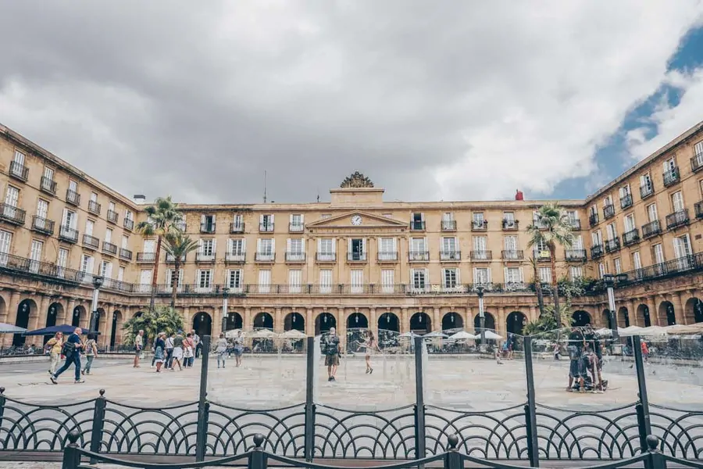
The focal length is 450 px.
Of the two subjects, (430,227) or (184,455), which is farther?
(430,227)

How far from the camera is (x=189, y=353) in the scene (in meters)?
22.4

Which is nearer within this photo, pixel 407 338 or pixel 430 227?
pixel 407 338

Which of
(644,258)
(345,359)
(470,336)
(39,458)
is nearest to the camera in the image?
(39,458)

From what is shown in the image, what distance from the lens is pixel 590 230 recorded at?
42.8m

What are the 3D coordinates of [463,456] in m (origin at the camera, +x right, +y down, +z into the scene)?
(0.76, 1.51, 3.06)

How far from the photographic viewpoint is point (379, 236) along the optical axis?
43.5 meters

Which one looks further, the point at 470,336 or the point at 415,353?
the point at 470,336

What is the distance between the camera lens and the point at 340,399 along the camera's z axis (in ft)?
21.6

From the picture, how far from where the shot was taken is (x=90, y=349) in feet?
58.6

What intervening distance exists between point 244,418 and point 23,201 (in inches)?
1193

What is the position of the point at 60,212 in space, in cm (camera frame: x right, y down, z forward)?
(-2205, -169, 3412)

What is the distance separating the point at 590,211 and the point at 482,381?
41503 mm

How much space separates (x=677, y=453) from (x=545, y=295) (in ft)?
123

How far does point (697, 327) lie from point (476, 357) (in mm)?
17630

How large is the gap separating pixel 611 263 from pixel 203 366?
40.6 m

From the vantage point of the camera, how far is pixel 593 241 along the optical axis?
4216 cm

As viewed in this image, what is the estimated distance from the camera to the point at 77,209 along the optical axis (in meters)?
36.1

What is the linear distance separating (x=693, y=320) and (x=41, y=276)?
140 feet

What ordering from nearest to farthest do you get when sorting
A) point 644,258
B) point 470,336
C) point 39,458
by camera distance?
point 39,458, point 470,336, point 644,258

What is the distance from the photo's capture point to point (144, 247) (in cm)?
4469

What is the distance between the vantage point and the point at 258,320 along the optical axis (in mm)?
45656

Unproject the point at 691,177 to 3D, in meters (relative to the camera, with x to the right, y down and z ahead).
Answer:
(21.70, -3.61, 28.72)
